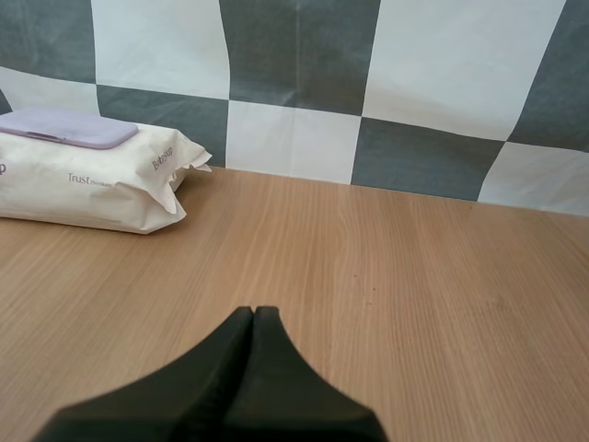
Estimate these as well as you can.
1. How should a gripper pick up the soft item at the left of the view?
Gently, without squeezing hard
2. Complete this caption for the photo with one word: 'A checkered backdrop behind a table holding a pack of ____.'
Wipes
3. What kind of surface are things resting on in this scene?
Light brown wood-grain tabletop
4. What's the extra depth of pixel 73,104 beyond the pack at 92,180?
Something like 141 millimetres.
